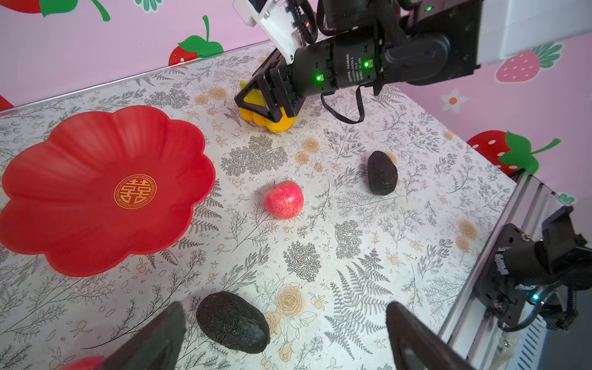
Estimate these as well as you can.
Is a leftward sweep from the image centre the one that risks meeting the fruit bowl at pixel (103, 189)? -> yes
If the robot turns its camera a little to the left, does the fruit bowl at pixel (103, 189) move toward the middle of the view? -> yes
